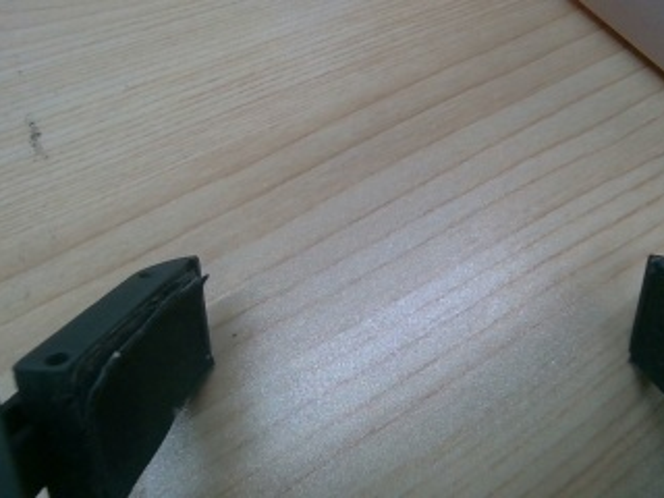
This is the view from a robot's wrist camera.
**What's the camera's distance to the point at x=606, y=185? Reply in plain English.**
That's 11.5 cm.

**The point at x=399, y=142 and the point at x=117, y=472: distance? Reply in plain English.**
roughly 10.0 cm

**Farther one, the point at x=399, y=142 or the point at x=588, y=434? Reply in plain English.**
The point at x=399, y=142 is farther.

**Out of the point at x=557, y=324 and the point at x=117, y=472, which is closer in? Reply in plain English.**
It looks like the point at x=117, y=472 is nearer.

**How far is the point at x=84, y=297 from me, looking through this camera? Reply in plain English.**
Its depth is about 11.3 cm.

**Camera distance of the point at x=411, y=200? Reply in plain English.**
That's 11.8 cm.

